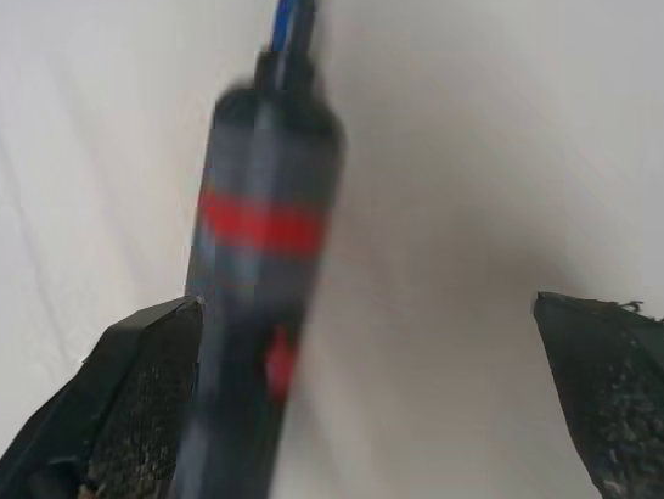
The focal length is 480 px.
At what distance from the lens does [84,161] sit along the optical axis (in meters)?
0.195

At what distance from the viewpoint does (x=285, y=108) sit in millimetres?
111

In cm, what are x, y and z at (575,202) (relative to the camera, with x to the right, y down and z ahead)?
(5.6, -1.1, 11.0)

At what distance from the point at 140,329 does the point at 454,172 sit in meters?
0.082

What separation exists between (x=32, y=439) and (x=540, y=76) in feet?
0.390

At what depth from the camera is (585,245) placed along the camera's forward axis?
0.359ft

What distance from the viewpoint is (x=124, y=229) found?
186 mm

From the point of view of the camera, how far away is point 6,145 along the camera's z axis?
22.1cm

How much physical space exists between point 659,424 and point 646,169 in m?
0.063

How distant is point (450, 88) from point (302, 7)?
0.042m

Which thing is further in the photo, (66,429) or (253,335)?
(253,335)

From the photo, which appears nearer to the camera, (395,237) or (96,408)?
(96,408)

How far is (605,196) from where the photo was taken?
0.108 meters

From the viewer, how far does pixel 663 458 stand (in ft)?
0.204

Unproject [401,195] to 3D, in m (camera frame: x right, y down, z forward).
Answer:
(0.018, -0.014, 0.123)

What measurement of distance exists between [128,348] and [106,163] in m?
0.141

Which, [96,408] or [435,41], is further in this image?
[435,41]

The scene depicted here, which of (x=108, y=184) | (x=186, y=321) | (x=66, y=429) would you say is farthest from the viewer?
(x=108, y=184)

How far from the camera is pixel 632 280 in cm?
10.6

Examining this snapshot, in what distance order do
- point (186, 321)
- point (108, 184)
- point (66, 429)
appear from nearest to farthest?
point (66, 429) → point (186, 321) → point (108, 184)

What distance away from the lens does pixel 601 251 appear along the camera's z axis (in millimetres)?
108

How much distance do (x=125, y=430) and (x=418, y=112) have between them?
0.312ft

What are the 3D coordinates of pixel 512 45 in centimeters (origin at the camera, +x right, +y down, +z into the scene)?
(4.2, -4.8, 11.3)
